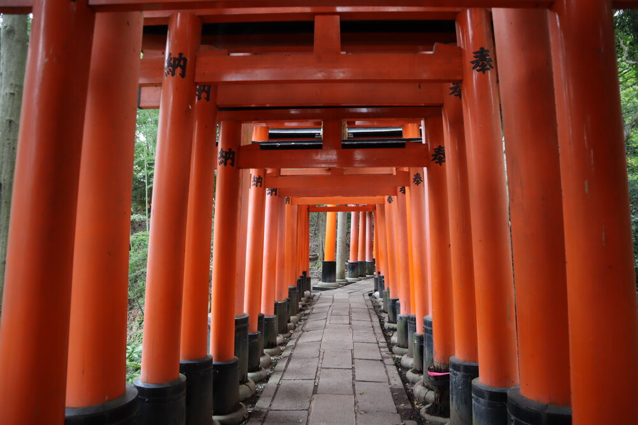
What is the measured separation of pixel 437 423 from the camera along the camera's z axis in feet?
14.1

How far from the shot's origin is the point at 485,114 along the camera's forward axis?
3.18 metres

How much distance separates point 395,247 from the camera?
9.30 m

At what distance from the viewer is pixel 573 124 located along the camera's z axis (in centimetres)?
179

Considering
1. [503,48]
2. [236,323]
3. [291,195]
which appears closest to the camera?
[503,48]

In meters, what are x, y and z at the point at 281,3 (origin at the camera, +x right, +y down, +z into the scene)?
(-0.18, -1.01, 2.10)

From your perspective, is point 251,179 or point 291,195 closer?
point 251,179

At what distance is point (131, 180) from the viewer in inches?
103

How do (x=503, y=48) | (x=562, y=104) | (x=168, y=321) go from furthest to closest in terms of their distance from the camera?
(x=168, y=321)
(x=503, y=48)
(x=562, y=104)

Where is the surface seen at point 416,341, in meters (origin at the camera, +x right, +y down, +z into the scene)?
(1.32, 1.75, 5.88)

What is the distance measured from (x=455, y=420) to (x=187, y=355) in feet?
7.73

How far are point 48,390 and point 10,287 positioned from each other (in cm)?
46

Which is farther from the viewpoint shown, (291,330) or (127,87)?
(291,330)

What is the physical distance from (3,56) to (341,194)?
5.36 metres

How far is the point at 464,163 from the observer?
3859 millimetres

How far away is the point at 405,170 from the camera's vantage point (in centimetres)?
759

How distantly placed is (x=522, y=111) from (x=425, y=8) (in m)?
1.38

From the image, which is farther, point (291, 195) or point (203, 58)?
point (291, 195)

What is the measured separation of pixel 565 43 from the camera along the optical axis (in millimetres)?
1832

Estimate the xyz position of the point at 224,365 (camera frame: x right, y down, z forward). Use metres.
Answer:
(-0.97, 1.56, 4.44)

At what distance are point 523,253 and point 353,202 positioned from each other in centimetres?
961

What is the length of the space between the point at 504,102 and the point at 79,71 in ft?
7.32

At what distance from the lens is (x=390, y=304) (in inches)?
388
